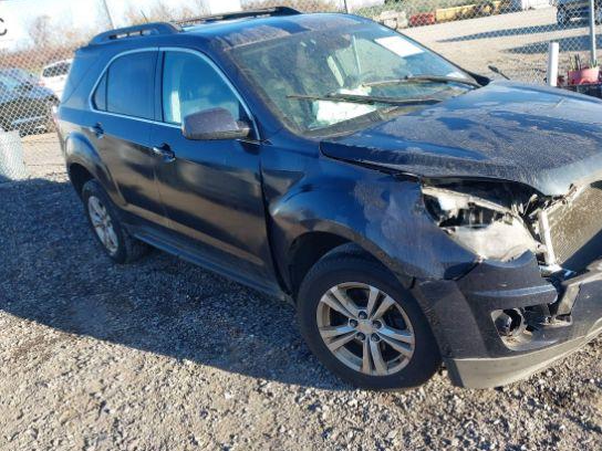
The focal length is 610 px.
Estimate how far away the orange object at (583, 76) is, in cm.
644.1
